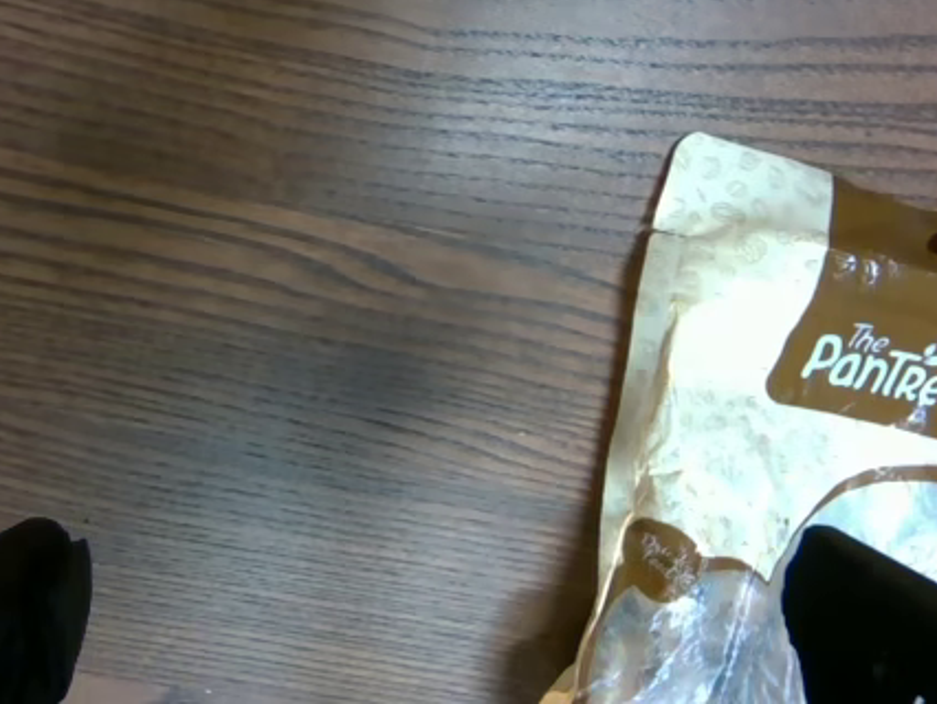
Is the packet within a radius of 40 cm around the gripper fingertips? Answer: Yes.
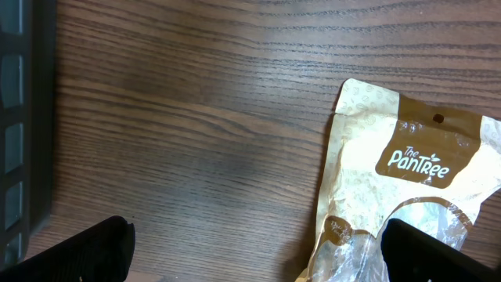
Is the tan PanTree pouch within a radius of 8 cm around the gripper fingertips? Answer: No.
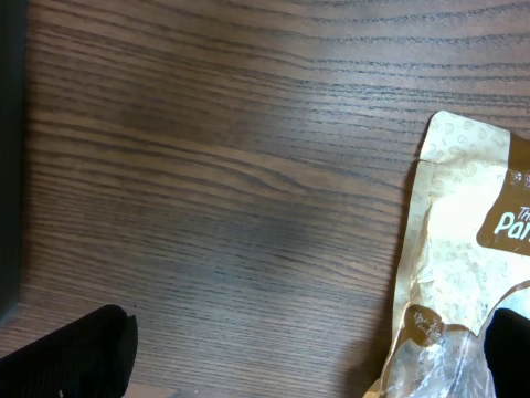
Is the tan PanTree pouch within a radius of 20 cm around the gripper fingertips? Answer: Yes.
